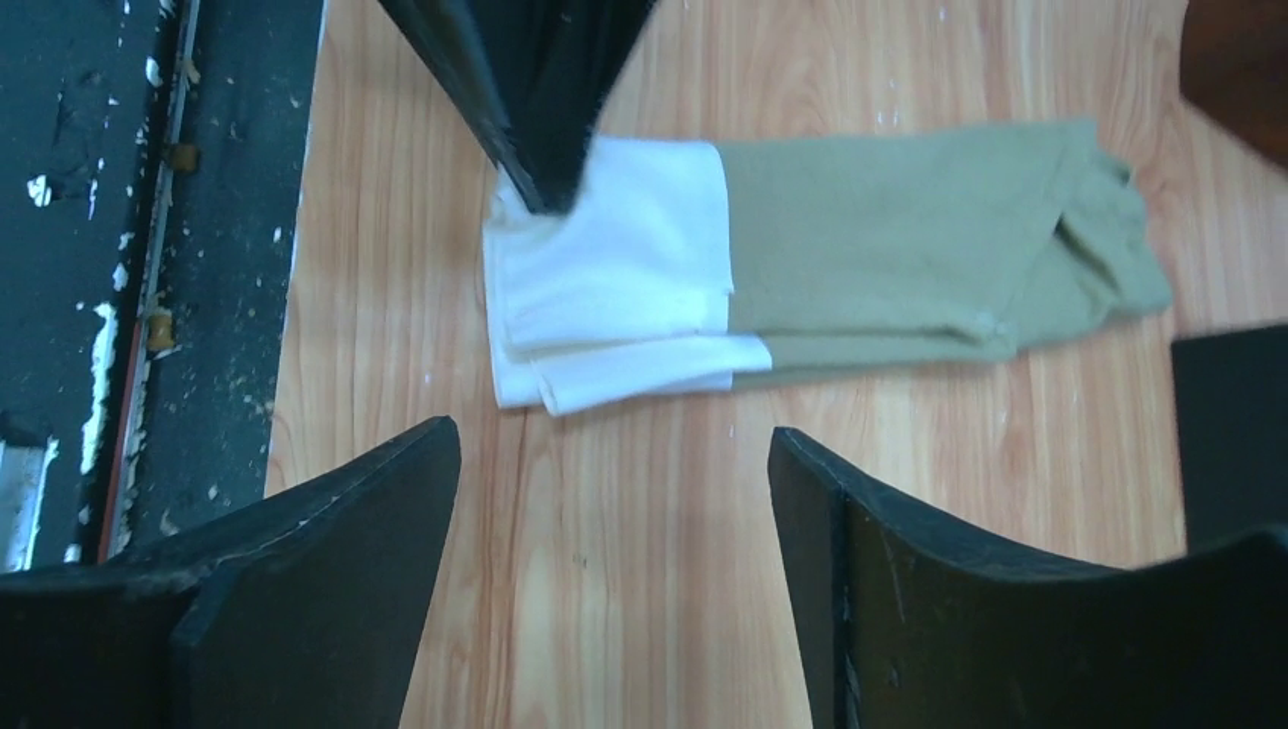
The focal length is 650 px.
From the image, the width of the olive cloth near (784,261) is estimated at 9.0cm.
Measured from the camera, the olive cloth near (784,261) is 23.4cm away.
